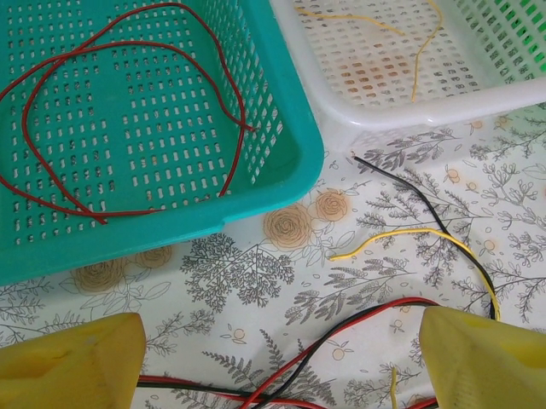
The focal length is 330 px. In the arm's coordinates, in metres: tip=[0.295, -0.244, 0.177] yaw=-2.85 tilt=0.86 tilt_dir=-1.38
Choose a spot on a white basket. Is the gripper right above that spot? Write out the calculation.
White basket: pixel (409, 111)
Where the gripper would land: (257, 338)
Offset right in the image ~ 0.082 m
Offset up in the image ~ 0.120 m
Image right, in the arm's axes = (cos(yaw), sin(yaw)) = (cos(-2.85), sin(-2.85)) = (-0.958, -0.287)
Image up, in the arm's axes = (-sin(yaw), cos(yaw)) = (0.287, -0.958)
Move = offset right * image right + offset up * image up = 0.082 * (-0.958, -0.287) + 0.120 * (0.287, -0.958) = (-0.044, -0.138) m
Goal = tip + move = (0.295, -0.244) + (-0.044, -0.138) = (0.251, -0.382) m
Length of the move = sqrt((-0.044)**2 + (-0.138)**2) = 0.145 m
Lined up (within 0.02 m)? 0.145 >= 0.02, so no
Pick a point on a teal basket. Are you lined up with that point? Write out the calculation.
Teal basket: pixel (294, 166)
Where the gripper would land: (257, 338)
Offset right in the image ~ 0.014 m
Offset up in the image ~ 0.081 m
Image right, in the arm's axes = (cos(yaw), sin(yaw)) = (cos(-2.85), sin(-2.85)) = (-0.958, -0.287)
Image up, in the arm's axes = (-sin(yaw), cos(yaw)) = (0.287, -0.958)
Move = offset right * image right + offset up * image up = 0.014 * (-0.958, -0.287) + 0.081 * (0.287, -0.958) = (0.010, -0.082) m
Goal = tip + move = (0.295, -0.244) + (0.010, -0.082) = (0.305, -0.326) m
Length of the move = sqrt(0.010**2 + (-0.082)**2) = 0.083 m
Lined up (within 0.02 m)? 0.083 >= 0.02, so no
